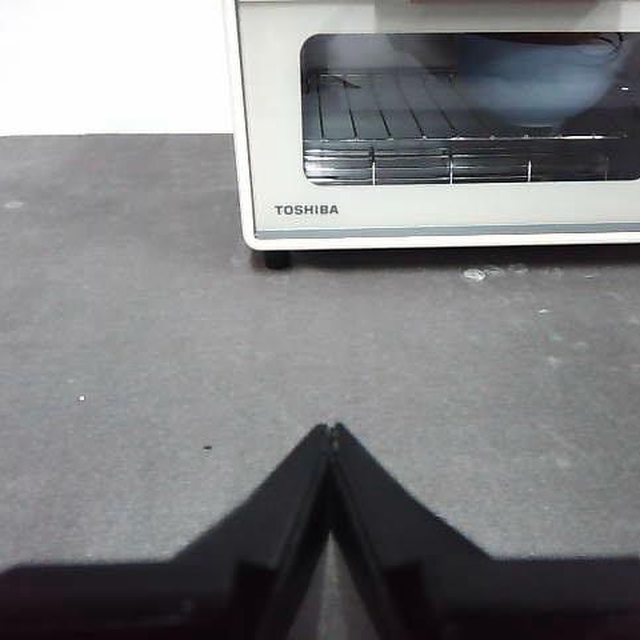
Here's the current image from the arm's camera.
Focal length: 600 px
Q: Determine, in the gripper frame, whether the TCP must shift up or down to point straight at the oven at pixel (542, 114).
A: Up.
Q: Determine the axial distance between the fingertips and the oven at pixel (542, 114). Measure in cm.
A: Around 28.6 cm.
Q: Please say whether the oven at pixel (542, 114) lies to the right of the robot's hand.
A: Yes.
